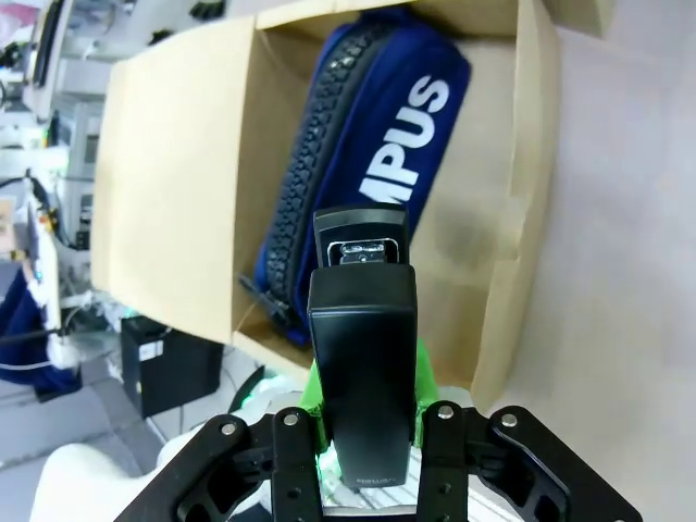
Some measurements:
Operator: Quick one: is the stapler under 5 centimetres wide?
Robot: yes
Operator: Find the depth of the stapler. In centimetres, please. Use a full sentence.
Robot: The image puts the stapler at a depth of 9.7 centimetres.
